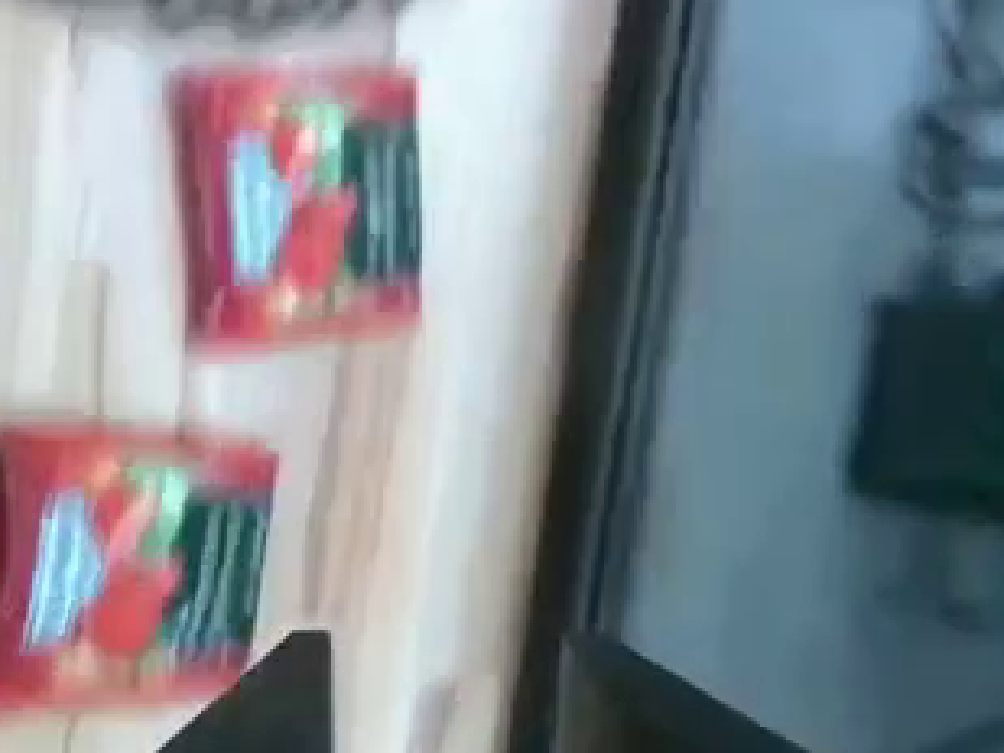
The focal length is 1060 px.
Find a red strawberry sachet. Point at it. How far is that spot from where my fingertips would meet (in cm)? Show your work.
Where the fingertips would meet: at (451, 669), depth ≈ 10.9 cm
Red strawberry sachet: at (131, 511), depth ≈ 24.3 cm
Ahead = object depth - fingertip depth = 24.3 - 10.9 = 13.4 cm
Right of the fingertips ≈ -6.1 cm
Down from the fingertips ≈ -1.4 cm
Total distance = sqrt(ahead^2 + right^2 + down^2) = sqrt(13.4^2 + (-6.1)^2 + (-1.4)^2) = 14.8 cm
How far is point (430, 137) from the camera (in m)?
0.292
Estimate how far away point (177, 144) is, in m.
0.239
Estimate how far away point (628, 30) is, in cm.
33.6
